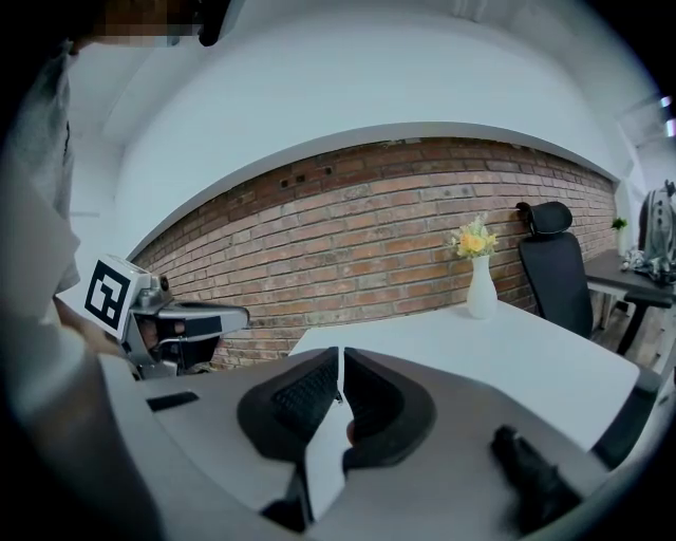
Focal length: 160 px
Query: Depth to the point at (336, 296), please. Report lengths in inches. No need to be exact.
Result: 25
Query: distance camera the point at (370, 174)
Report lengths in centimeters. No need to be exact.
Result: 56
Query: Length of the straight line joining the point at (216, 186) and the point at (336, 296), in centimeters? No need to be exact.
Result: 71
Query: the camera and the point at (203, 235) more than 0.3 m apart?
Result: yes
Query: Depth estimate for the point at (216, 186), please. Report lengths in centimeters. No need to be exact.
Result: 55
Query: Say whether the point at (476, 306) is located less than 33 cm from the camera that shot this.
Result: no
